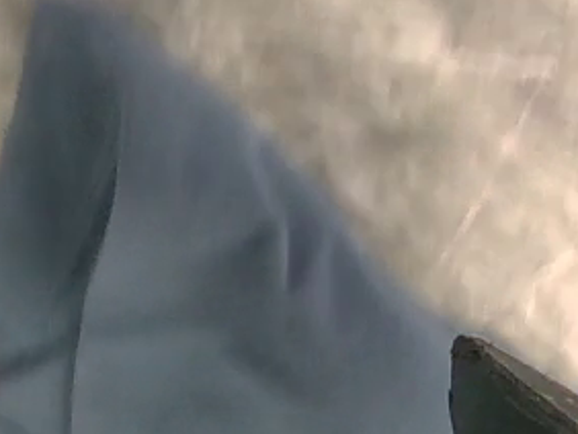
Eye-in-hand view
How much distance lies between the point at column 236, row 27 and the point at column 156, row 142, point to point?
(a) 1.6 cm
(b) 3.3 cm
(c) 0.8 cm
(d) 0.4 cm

b

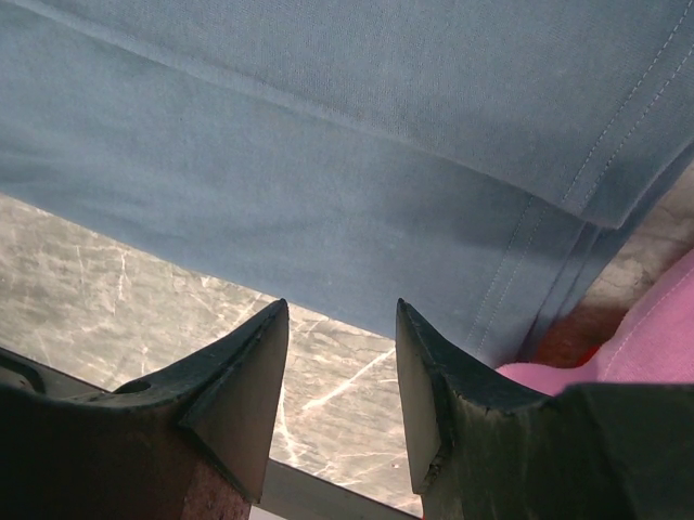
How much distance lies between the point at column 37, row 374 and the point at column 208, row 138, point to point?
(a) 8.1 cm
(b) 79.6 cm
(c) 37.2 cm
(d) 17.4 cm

c

